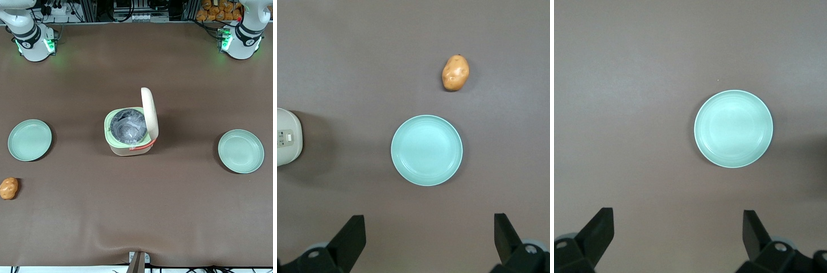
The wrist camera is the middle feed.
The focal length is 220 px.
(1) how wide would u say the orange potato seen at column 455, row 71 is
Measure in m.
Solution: That'd be about 0.065 m.
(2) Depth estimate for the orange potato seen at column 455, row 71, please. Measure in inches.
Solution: Approximately 21.5 in.
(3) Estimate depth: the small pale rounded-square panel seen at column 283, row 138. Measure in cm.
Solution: Looks like 54.1 cm.
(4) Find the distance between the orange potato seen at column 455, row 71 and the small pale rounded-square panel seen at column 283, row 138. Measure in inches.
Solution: About 18.1 in apart.
